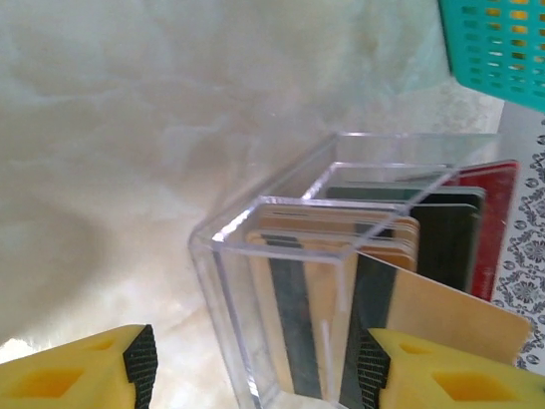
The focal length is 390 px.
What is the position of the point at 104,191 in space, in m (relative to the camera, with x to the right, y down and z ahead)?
(-0.044, -0.003, 0.100)

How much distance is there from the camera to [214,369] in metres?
0.155

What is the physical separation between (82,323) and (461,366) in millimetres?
92

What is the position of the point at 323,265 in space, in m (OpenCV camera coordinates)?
(0.016, 0.019, 0.123)

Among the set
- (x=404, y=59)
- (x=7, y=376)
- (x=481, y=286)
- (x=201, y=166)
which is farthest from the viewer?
(x=404, y=59)

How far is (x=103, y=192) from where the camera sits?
100 mm

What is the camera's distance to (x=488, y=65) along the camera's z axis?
10.34 inches

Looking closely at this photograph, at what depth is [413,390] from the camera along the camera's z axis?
6.4 cm

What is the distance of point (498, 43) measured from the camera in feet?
0.794

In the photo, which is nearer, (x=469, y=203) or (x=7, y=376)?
(x=7, y=376)

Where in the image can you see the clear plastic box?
[221,299]

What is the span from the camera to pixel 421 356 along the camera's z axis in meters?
0.076

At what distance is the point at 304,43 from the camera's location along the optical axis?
0.497ft

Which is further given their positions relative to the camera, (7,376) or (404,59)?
(404,59)

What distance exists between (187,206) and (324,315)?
0.060 meters

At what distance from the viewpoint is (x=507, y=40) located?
0.773 feet

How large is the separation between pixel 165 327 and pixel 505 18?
0.788 feet

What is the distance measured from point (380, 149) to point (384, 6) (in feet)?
0.246
